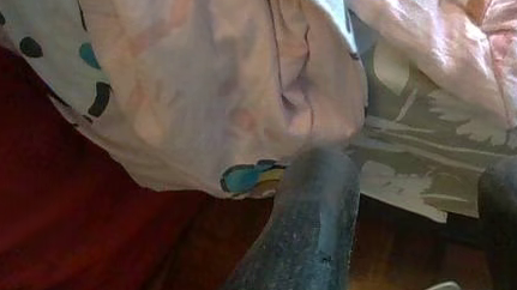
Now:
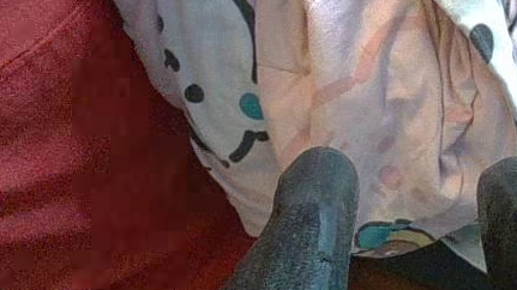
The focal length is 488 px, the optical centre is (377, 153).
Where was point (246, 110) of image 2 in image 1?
[89, 62]
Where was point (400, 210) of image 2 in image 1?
[259, 151]
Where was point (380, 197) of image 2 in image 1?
[236, 140]
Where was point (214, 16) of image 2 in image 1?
out of view
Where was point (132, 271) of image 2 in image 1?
[15, 236]
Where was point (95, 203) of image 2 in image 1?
out of view
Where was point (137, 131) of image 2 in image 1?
out of view
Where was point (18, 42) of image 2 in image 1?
out of view
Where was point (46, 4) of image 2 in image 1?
out of view
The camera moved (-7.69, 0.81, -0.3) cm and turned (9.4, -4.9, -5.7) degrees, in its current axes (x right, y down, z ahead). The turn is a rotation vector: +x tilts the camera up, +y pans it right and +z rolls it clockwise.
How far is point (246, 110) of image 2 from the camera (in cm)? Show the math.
Match in image 1: (89, 62)
Lens distortion: small
Without the rotation = (89, 62) rotated by (-9.4, 4.9, 5.7) degrees = (154, 121)
Parallax in x = 154 − 246 = -92 px
Pixels from centre = 154 − 377 = -223 px
Depth = (focal length × move right − pixels from centre × move ahead) / parallax = (488 × (-7.69) − (-223) × (-0.3)) / (-92) = (-3752.72 − 66.9) / (-92) = -3819.62 / (-92) = 41.5 cm
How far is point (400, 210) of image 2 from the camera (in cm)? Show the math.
Match in image 1: (259, 151)
Lens distortion: small
Without the rotation = (259, 151) rotated by (-9.4, 4.9, 5.7) degrees = (298, 221)
Parallax in x = 298 − 400 = -102 px
Pixels from centre = 298 − 377 = -79 px
Depth = (focal length × move right − pixels from centre × move ahead) / parallax = (488 × (-7.69) − (-79) × (-0.3)) / (-102) = (-3752.72 − 23.7) / (-102) = -3776.42 / (-102) = 37.0 cm
